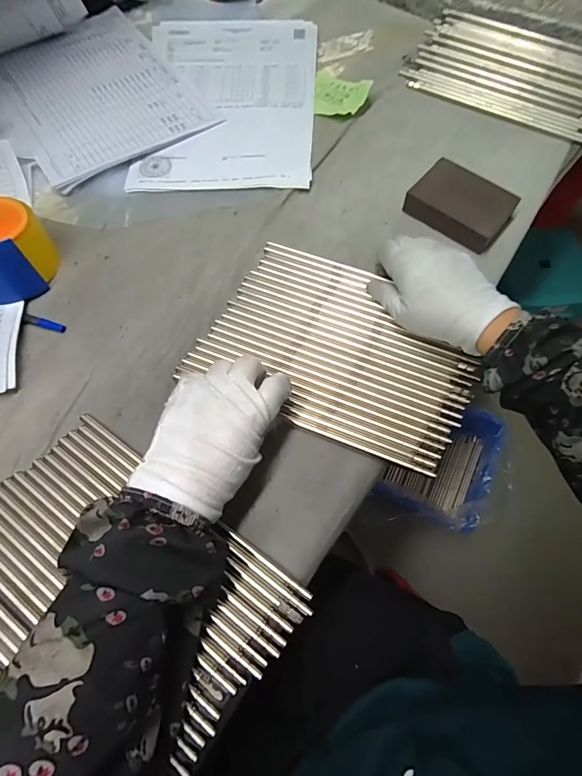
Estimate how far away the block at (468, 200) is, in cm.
39.1
